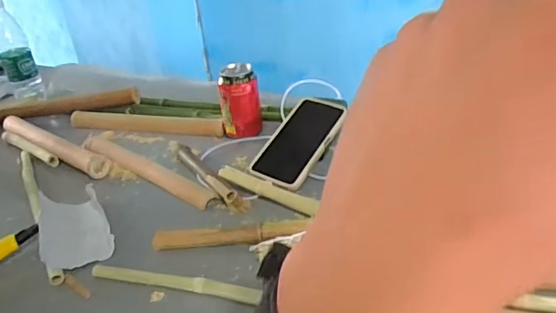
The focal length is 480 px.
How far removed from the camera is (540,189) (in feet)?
0.39

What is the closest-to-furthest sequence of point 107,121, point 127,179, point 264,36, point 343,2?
point 127,179
point 107,121
point 343,2
point 264,36

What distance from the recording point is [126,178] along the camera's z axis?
0.72 m

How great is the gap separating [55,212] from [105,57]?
1.06 m

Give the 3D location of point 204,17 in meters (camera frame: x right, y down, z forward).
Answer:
(-0.239, -0.445, 1.546)

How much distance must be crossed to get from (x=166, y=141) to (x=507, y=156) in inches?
28.76

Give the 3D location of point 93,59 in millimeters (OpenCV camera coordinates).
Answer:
(-602, -315, 1549)

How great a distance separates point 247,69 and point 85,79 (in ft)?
1.67

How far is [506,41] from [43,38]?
2.18 meters

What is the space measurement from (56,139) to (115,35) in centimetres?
78.9

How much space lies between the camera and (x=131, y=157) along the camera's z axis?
75.2cm

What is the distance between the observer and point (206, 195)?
2.131 ft

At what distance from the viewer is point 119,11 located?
142.0 cm

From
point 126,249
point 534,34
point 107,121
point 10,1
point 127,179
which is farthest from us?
point 10,1

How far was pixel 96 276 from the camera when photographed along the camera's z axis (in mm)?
556

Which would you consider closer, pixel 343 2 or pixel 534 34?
pixel 534 34

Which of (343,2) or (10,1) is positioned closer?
(343,2)

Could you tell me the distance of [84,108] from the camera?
0.90 m

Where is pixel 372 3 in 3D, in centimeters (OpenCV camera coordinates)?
(22.9, -37.2, 118.5)

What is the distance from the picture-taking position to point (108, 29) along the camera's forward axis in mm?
1469

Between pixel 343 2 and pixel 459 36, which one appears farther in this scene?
pixel 343 2

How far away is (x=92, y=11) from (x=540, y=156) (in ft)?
5.03

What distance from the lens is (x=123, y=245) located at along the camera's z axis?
1.940ft
